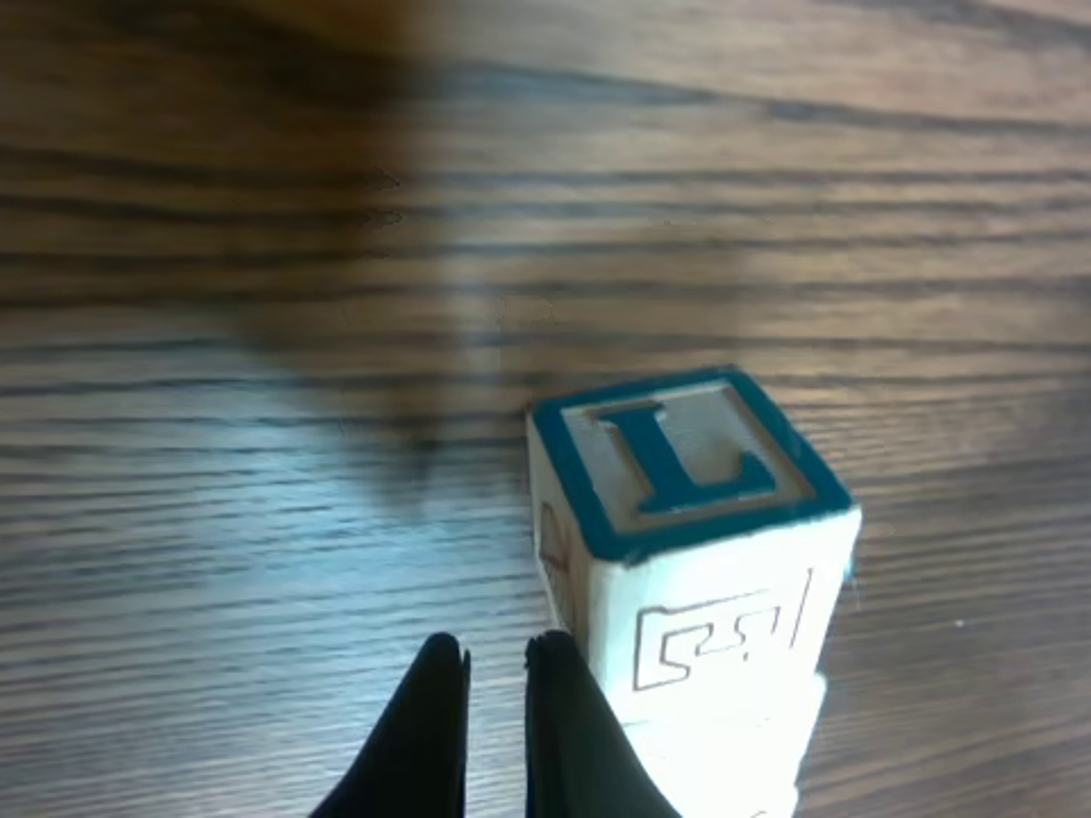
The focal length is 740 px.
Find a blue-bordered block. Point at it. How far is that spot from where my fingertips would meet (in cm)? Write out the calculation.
Where the fingertips would meet: pixel (479, 671), depth: about 9.5 cm
Blue-bordered block: pixel (698, 519), depth: about 7.8 cm
Forward = object depth - fingertip depth = 7.8 - 9.5 = -1.7 cm
Right of the fingertips: about 2.3 cm
Down from the fingertips: about -2.2 cm
Straight-line distance = sqrt(forward^2 + right^2 + down^2) = sqrt((-1.7)^2 + 2.3^2 + (-2.2)^2) = 3.6 cm
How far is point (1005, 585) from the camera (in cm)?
14.6
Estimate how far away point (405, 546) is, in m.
0.108
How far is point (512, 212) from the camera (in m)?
0.082
